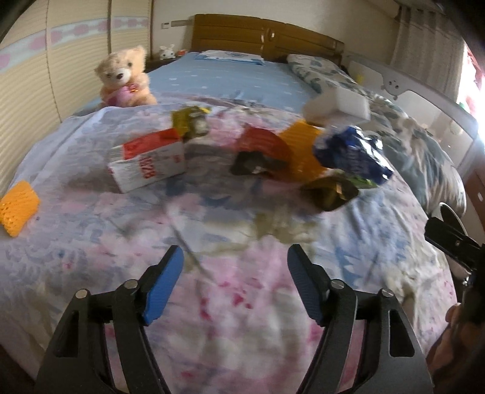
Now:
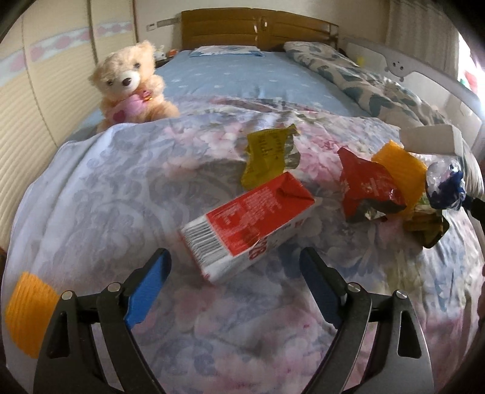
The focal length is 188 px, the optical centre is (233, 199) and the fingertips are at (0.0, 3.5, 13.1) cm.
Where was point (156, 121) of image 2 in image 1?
[135, 107]
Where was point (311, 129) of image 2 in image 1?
[247, 117]
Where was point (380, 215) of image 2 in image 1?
[261, 169]
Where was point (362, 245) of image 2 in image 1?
[233, 187]
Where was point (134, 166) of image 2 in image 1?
[110, 133]
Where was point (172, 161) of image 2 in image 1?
[133, 131]
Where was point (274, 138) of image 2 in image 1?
[184, 113]
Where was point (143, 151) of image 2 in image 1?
[119, 125]
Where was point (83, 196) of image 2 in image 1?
[74, 148]
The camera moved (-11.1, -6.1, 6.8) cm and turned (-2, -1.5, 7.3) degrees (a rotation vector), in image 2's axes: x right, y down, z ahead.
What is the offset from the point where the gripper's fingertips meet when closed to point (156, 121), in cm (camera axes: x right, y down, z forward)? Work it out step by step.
Same point in image 1: (135, 107)
Lens distortion: too large to triangulate
Estimated depth ≈ 27.9 cm
Right of the camera ≈ -13.1 cm
Down from the camera ≈ -13.2 cm
Offset = (right, down, depth) − fingertips = (-13.1, -13.2, 27.9) − (0.0, 3.5, 13.1) = (-13.1, -16.7, 14.8) cm
Between the fingers? no
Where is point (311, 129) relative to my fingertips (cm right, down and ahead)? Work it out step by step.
Same point in image 1: (247, 117)
Lens distortion: too large to triangulate
Estimated depth ≈ 26.6 cm
Right of the camera ≈ 12.4 cm
Down from the camera ≈ -11.1 cm
Offset = (right, down, depth) − fingertips = (12.4, -11.1, 26.6) − (0.0, 3.5, 13.1) = (12.4, -14.6, 13.5) cm
Between the fingers? no
